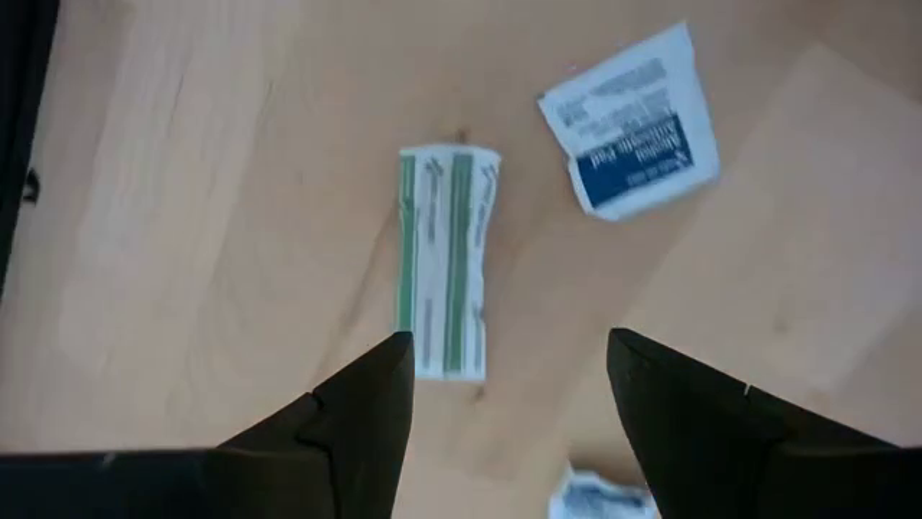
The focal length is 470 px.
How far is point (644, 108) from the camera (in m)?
0.148
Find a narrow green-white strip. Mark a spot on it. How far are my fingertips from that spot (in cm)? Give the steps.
Where the fingertips would meet: at (508, 345), depth: about 11.0 cm
Narrow green-white strip: at (448, 263), depth: about 16.4 cm
Ahead = object depth - fingertip depth = 16.4 - 11.0 = 5.4 cm
Right of the fingertips: about -1.6 cm
Down from the fingertips: about -1.9 cm
Distance = sqrt(ahead^2 + right^2 + down^2) = sqrt(5.4^2 + (-1.6)^2 + (-1.9)^2) = 5.9 cm
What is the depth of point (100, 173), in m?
0.152
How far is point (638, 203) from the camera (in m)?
0.158
